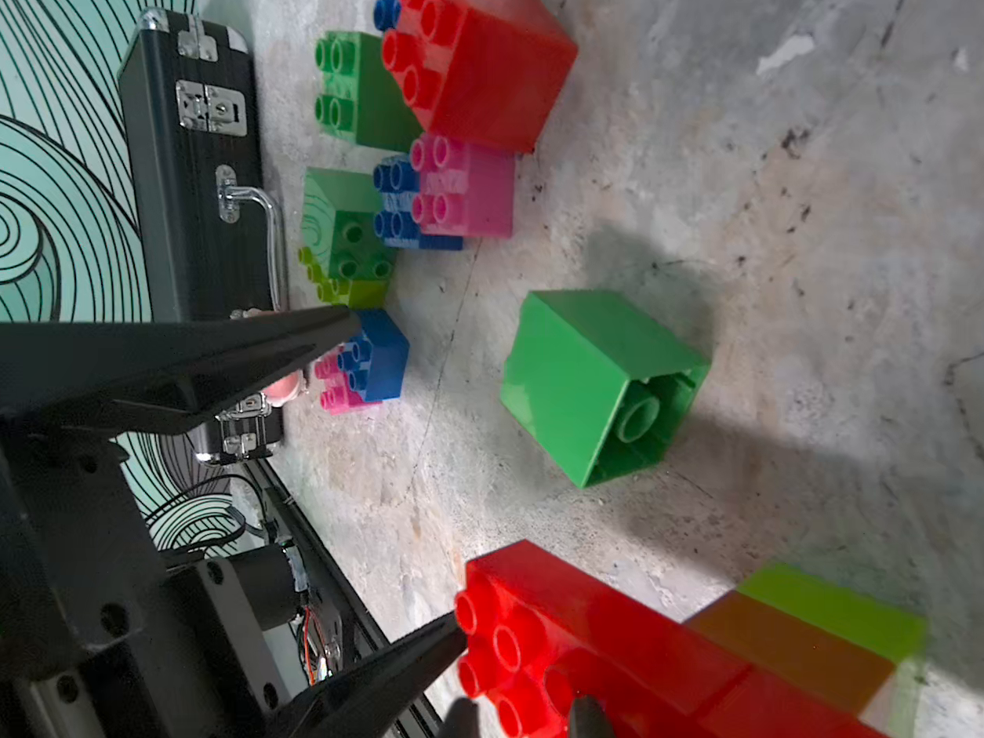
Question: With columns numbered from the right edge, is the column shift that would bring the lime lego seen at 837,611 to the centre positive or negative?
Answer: positive

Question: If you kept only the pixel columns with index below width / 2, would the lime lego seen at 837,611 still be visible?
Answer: no

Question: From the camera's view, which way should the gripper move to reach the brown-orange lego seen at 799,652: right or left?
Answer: right

